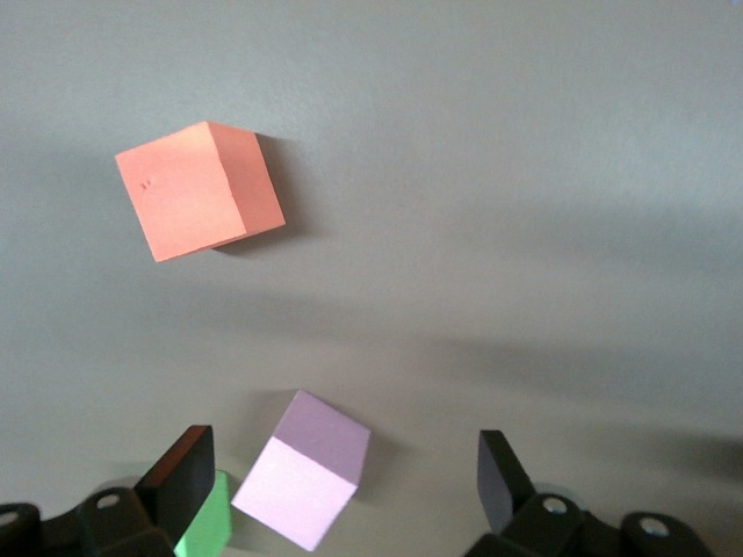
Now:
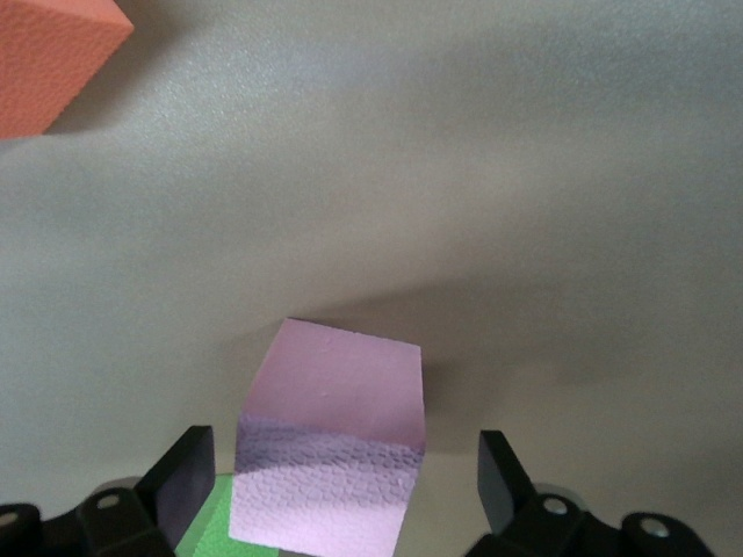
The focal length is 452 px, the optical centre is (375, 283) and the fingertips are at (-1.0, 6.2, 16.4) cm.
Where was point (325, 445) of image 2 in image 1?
[307, 469]
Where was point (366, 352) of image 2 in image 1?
[340, 424]
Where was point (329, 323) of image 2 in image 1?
[323, 400]
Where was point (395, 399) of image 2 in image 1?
[349, 456]
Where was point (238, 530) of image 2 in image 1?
[243, 500]
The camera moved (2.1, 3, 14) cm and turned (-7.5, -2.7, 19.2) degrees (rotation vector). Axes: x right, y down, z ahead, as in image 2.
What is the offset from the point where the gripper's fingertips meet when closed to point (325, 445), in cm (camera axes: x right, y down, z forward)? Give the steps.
In image 1: (307, 469)
Lens distortion: small
Corrected for the turn = (307, 469) rotated by (7.5, 2.7, -19.2) degrees = (383, 411)
Parallax in x = 383 - 325 = 58 px
Pixels from centre = 383 - 375 = 8 px
Depth = (focal length × move right - pixels from centre × move ahead) / parallax = (452 × 2.1 - 8 × 14) / 58 = (949.2 - 112) / 58 = 837.2 / 58 = 14.4 cm
Right of the camera = (x - centre x) × depth / focal length = (325 - 375) × 14.4 / 452 = -1.6 cm
Down from the camera = (y - centre y) × depth / focal length = (445 - 283) × 14.4 / 452 = 5.2 cm
Offset = (right, down, depth) - fingertips = (-1.6, 5.2, 14.4) - (-1.0, 6.2, 16.4) = (-0.6, -1.0, -2.0) cm
If I closed now, would that point be between the fingertips? maybe
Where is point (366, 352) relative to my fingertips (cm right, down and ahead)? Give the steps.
In image 1: (340, 424)
Lens distortion: small, but the point shifts too little to triangulate reliably
Depth by eye ≈ 18.1 cm
Right of the camera = (x - centre x) × depth / focal length = (366 - 375) × 18.1 / 452 = -0.4 cm
Down from the camera = (y - centre y) × depth / focal length = (352 - 283) × 18.1 / 452 = 2.8 cm
Offset = (right, down, depth) - fingertips = (-0.4, 2.8, 18.1) - (-1.0, 6.2, 16.4) = (0.6, -3.4, 1.7) cm
If I closed now, would that point be between the fingertips? no
